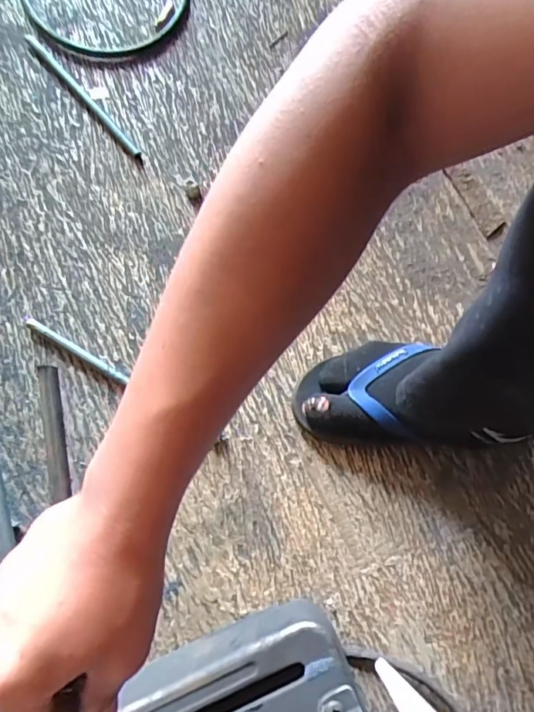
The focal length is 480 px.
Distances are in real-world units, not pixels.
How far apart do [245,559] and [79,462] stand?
201mm

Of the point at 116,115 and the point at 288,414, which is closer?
the point at 288,414

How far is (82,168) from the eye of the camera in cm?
60.6

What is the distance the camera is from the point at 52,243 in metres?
0.572

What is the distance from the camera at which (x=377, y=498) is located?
19.91 inches

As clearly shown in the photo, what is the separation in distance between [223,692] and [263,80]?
70.2 cm

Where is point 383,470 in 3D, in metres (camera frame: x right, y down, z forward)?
(0.126, 0.123, 0.514)

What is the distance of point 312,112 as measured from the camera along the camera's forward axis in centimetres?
17.3

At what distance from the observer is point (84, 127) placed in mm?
621

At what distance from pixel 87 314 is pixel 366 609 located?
0.434 metres

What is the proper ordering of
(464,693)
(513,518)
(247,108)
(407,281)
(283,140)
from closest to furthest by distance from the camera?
(283,140) < (464,693) < (513,518) < (407,281) < (247,108)

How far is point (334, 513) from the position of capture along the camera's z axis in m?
0.499

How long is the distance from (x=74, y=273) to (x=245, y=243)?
1.431 ft

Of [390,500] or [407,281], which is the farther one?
[407,281]

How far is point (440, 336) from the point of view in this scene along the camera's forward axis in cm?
55.8

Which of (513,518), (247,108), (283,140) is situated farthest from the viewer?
(247,108)

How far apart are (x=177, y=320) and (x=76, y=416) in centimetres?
36.2

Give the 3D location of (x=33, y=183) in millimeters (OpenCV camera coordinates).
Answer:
(-291, -215, 595)

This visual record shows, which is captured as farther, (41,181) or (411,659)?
(41,181)

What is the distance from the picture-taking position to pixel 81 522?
0.737 ft

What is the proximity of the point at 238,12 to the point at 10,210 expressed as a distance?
43.5cm

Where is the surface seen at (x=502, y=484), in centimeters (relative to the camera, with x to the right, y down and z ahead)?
(25.4, 13.8, 51.3)

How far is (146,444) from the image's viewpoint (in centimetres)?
21.1
